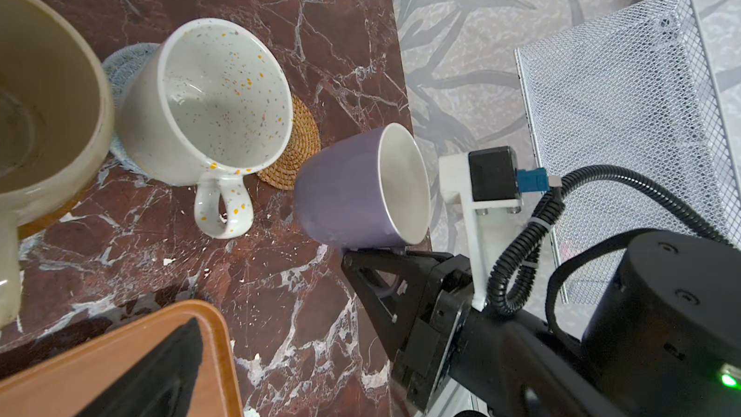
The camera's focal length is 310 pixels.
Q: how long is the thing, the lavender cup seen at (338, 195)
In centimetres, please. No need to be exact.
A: 11 centimeters
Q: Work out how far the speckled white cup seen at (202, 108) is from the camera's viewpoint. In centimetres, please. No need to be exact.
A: 27 centimeters
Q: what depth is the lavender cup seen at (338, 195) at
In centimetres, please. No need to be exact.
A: 22 centimeters
